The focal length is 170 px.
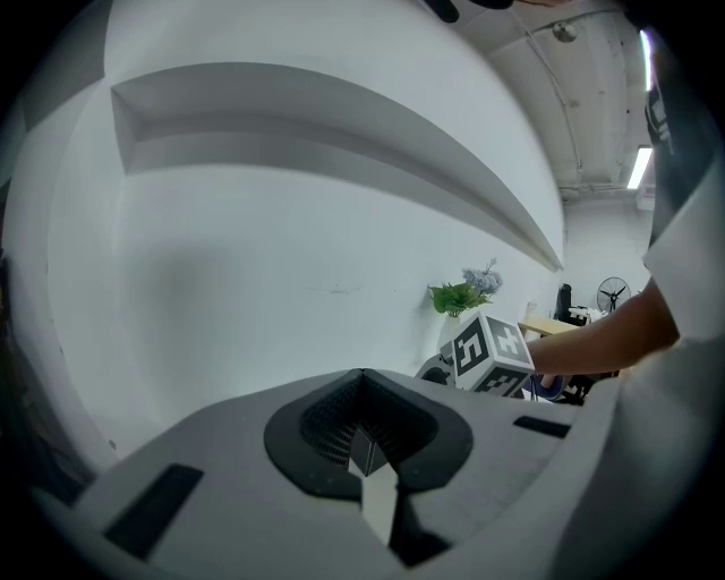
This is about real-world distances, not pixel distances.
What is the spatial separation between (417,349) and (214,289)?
641 millimetres

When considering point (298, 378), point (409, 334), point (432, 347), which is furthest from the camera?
point (432, 347)

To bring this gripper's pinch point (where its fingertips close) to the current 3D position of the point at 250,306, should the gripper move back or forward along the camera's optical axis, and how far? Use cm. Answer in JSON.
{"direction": "forward", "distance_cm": 23.6}

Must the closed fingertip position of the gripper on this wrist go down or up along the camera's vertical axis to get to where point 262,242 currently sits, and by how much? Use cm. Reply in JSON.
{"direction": "up", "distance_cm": 15.1}

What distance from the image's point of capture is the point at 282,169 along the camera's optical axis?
0.330m

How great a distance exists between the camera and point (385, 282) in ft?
1.611

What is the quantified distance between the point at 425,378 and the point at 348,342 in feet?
0.846

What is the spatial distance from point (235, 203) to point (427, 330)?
692 mm

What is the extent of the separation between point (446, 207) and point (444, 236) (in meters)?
0.110

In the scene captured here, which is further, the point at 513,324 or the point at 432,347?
the point at 432,347

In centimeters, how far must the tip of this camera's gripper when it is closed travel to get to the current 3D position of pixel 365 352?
41.2

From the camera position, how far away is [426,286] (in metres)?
0.564

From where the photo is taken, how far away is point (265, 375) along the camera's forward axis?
0.375 metres

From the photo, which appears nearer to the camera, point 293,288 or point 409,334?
point 293,288

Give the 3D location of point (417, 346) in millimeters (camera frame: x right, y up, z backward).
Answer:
(205, -217, -591)

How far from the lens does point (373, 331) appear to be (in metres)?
0.496

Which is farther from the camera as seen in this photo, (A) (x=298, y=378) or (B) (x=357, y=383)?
(A) (x=298, y=378)

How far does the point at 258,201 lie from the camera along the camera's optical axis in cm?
32.2

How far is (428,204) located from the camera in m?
0.522

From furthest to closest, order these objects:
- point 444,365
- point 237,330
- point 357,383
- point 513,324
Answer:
point 237,330
point 444,365
point 513,324
point 357,383

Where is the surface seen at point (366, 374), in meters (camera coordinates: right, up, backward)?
(0.003, -0.055, -0.099)

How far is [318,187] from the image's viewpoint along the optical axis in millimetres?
373

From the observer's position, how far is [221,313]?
0.317 m

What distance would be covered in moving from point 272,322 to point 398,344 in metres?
0.392

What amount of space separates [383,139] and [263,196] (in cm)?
35.8

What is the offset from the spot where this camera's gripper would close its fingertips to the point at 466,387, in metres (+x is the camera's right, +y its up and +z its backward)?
(0.096, -0.047, -0.030)

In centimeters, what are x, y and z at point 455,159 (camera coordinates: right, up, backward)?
(29.2, 39.6, -41.6)
